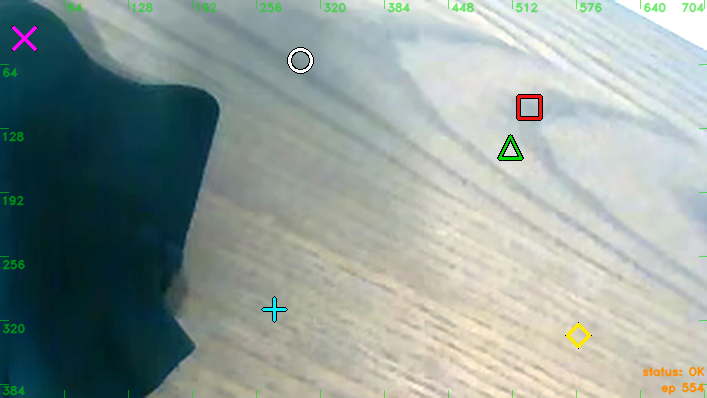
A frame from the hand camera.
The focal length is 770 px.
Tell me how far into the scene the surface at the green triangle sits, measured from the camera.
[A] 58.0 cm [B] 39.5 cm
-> [B]
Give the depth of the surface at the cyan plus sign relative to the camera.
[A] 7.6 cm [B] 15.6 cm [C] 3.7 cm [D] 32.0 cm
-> [D]
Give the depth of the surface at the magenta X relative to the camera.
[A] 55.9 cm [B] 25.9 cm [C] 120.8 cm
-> [B]
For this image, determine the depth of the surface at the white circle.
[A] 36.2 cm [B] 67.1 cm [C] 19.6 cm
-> [A]
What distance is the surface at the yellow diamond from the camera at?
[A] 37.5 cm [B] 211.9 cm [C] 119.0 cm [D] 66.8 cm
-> [A]
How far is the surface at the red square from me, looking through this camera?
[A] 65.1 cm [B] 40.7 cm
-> [B]
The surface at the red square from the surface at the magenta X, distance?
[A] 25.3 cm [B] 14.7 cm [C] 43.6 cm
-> [A]
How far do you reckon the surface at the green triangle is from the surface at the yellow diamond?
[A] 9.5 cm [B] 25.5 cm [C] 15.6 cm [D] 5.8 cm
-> [A]
